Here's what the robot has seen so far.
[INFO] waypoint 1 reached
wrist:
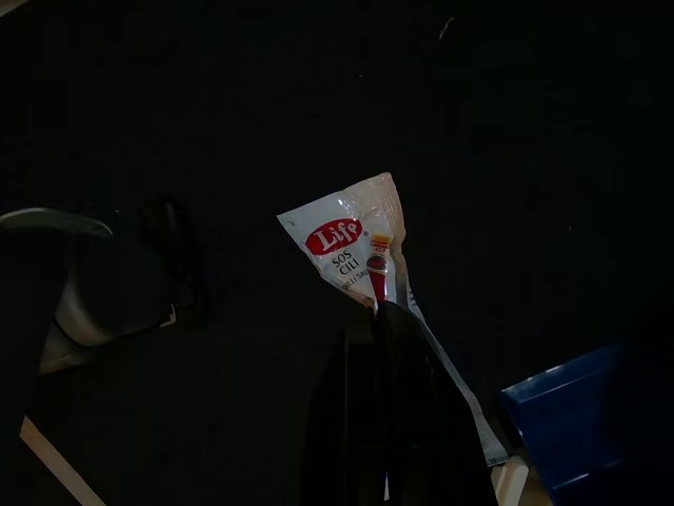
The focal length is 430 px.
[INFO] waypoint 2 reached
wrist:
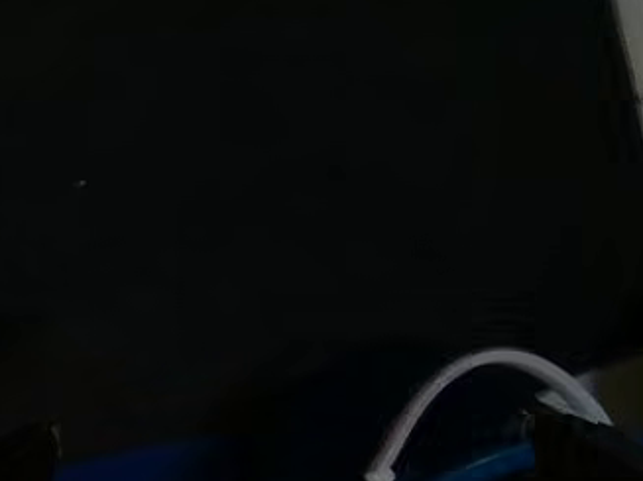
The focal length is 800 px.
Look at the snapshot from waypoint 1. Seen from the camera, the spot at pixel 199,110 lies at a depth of 56.6 centimetres.
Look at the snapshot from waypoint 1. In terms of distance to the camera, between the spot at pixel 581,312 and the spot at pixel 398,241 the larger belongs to the spot at pixel 581,312.
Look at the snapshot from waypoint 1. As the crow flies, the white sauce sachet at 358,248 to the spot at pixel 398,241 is 1.2 centimetres.
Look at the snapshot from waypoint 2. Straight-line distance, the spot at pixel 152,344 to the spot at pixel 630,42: 42.3 centimetres.
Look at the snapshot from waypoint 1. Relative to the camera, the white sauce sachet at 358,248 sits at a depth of 12.0 centimetres.
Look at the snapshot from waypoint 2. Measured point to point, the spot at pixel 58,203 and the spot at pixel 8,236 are 4.3 centimetres apart.
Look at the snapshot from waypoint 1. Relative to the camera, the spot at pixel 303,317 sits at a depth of 60.8 centimetres.
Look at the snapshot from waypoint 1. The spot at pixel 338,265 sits 12.0 centimetres from the camera.
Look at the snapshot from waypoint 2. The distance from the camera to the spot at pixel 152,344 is 58.1 centimetres.
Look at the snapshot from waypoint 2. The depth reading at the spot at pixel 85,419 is 57.5 centimetres.
